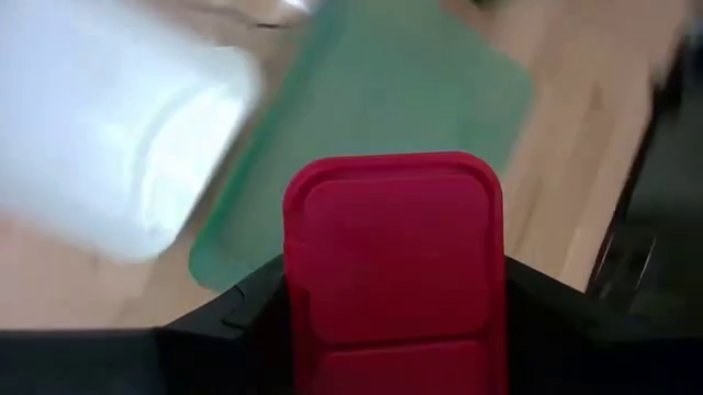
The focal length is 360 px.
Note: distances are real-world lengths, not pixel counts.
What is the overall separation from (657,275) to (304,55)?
487 mm

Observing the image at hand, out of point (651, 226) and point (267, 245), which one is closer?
point (267, 245)

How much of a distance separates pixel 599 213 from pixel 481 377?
1.393 ft

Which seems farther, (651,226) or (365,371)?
(651,226)

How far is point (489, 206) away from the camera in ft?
0.245

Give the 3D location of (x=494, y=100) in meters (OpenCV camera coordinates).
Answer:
(0.145, -0.104, 0.366)

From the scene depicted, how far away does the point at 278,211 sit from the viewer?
0.300m

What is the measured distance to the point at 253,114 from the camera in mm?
293

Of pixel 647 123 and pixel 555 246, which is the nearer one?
pixel 555 246

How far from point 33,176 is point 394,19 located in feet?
1.027

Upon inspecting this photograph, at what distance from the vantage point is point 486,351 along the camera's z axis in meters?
0.075

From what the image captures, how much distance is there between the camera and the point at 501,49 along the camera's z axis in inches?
14.49

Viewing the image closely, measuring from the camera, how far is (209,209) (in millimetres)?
283

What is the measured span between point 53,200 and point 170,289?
0.099 m

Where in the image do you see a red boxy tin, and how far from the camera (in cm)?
(392, 263), 7.4 cm

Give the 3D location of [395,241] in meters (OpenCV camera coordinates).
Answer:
(0.009, 0.008, 0.074)

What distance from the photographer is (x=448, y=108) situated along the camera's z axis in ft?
1.145

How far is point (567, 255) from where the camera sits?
0.397m
